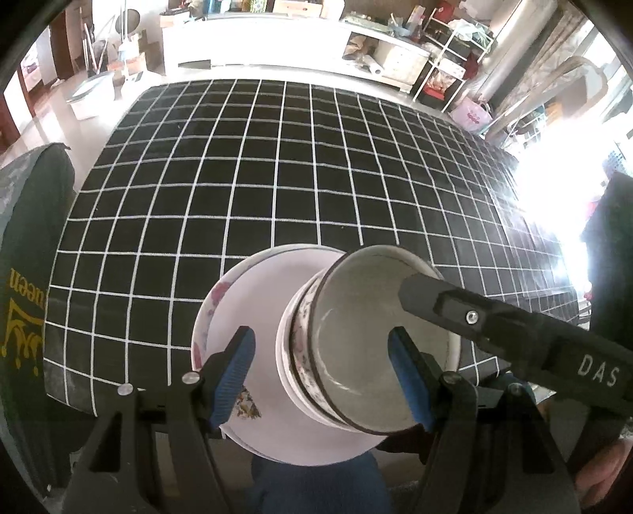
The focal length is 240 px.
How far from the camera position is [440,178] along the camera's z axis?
0.349m

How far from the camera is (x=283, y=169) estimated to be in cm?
26.9

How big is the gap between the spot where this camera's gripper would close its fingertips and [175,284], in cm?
14.5

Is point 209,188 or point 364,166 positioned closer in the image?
point 209,188

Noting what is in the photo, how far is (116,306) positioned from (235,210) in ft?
0.513

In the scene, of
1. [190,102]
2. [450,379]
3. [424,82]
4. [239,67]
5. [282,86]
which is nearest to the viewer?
[450,379]

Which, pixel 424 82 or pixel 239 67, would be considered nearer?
pixel 239 67

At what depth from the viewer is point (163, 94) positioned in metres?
0.288

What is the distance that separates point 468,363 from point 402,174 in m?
0.270

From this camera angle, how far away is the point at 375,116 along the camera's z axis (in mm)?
374

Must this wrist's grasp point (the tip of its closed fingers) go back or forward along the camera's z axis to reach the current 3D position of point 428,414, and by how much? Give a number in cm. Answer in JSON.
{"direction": "back", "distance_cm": 6.8}

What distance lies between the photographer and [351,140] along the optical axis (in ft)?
1.064

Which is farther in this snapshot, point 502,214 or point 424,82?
point 424,82

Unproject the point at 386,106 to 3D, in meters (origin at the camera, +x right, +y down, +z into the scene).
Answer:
(0.136, -0.324, 0.406)

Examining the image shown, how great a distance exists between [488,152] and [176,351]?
75.3 cm

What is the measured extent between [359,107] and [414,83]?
1.550 metres

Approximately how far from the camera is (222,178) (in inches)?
9.65

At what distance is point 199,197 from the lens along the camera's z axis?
22.9 centimetres

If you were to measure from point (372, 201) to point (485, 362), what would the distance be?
254 mm

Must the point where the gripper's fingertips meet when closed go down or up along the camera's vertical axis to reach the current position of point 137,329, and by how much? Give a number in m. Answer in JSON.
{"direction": "down", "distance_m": 0.022}

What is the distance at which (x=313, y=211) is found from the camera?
0.837ft

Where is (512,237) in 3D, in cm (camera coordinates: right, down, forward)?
(37.0, -5.3, 35.8)

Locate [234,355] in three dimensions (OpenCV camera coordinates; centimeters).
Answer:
(-3.4, 3.6, 8.7)

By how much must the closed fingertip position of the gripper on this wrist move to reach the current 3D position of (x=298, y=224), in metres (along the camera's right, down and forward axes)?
(-0.022, -0.076, 0.114)

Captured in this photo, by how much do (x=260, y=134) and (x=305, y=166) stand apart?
0.084m

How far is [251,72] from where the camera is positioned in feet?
3.553

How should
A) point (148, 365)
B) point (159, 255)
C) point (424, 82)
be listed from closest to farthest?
1. point (148, 365)
2. point (159, 255)
3. point (424, 82)
